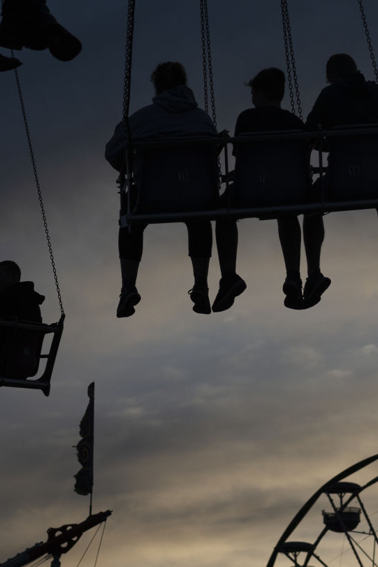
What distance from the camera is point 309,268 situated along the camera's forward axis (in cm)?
1069

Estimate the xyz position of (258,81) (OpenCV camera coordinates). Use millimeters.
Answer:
(471, -1379, 10256)

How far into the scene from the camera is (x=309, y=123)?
10169 millimetres

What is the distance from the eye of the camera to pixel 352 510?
3575 cm

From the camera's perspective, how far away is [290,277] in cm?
1064

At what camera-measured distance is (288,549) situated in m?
35.5

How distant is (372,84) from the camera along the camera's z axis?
1013 centimetres

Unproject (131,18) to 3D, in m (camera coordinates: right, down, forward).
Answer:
(-0.35, -1.60, 9.10)

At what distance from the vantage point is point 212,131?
10112 millimetres

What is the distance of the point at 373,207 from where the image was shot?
389 inches

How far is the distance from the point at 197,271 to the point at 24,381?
2354 mm

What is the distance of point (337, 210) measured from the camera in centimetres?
992

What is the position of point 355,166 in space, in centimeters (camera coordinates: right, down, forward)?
(110, -77, 991)
